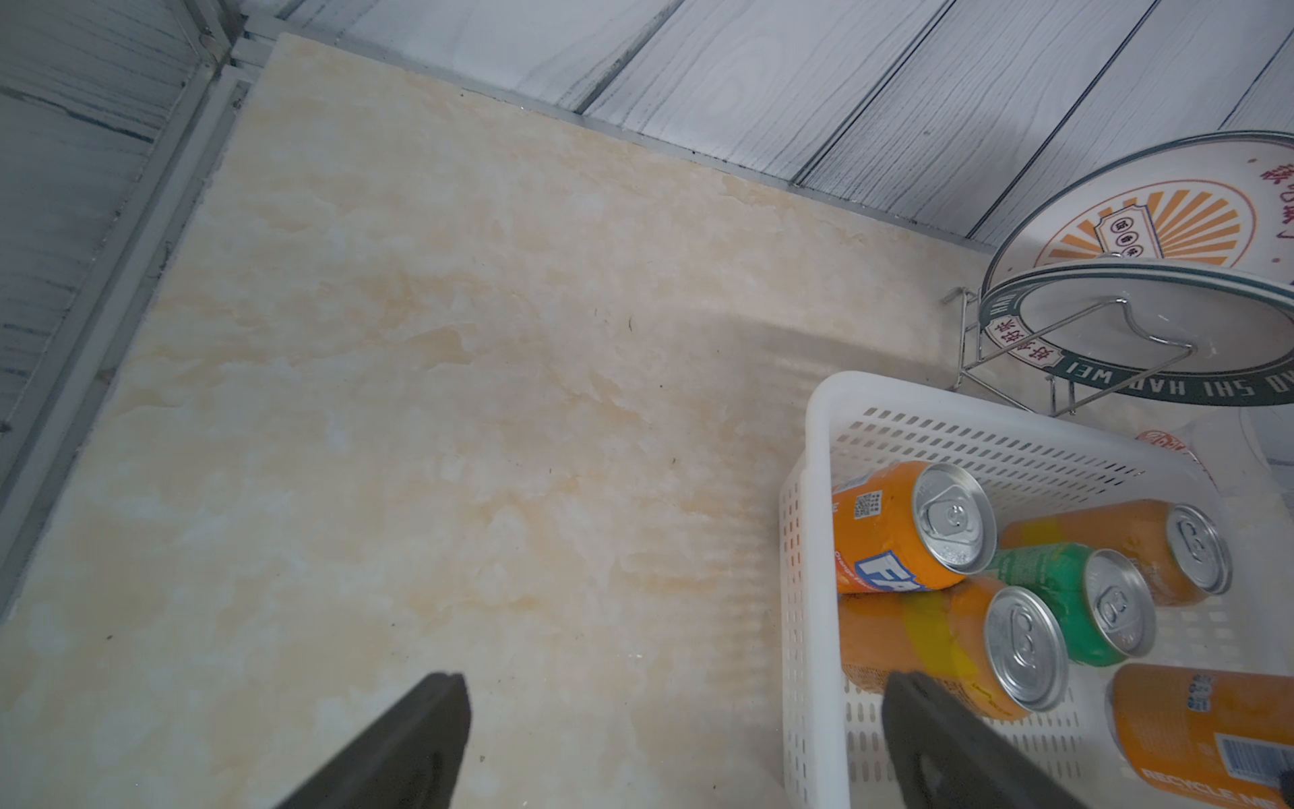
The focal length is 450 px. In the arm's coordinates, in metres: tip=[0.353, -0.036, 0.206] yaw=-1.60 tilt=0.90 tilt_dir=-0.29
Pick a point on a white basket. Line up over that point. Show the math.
White basket: pixel (1044, 464)
Where the gripper would land: (558, 641)
Error right in the image ≈ 0.328 m
Error up in the image ≈ 0.107 m
Image right, in the arm's axes = (cos(yaw), sin(yaw)) = (cos(-1.60), sin(-1.60)) = (-0.029, -1.000)
Image up, in the arm's axes = (-sin(yaw), cos(yaw)) = (1.000, -0.029)
Move = error right × image right + error up × image up = 0.328 × (-0.029, -1.000) + 0.107 × (1.000, -0.029) = (0.097, -0.331) m
Target = tip + move = (0.353, -0.036) + (0.097, -0.331) = (0.450, -0.367) m
Distance to move = √(0.097² + (-0.331)²) = 0.345 m
Lined up to begin with (within 0.02 m)? 0.345 ≥ 0.02, so no
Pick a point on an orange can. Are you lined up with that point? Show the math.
Orange can: pixel (914, 524)
Where the gripper would land: (558, 641)
Error right in the image ≈ 0.154 m
Error up in the image ≈ 0.051 m
Image right, in the arm's axes = (cos(yaw), sin(yaw)) = (cos(-1.60), sin(-1.60)) = (-0.029, -1.000)
Image up, in the arm's axes = (-sin(yaw), cos(yaw)) = (1.000, -0.029)
Move = error right × image right + error up × image up = 0.154 × (-0.029, -1.000) + 0.051 × (1.000, -0.029) = (0.047, -0.155) m
Target = tip + move = (0.353, -0.036) + (0.047, -0.155) = (0.400, -0.191) m
Distance to move = √(0.047² + (-0.155)²) = 0.162 m
Lined up (within 0.02 m)? 0.162 ≥ 0.02, so no
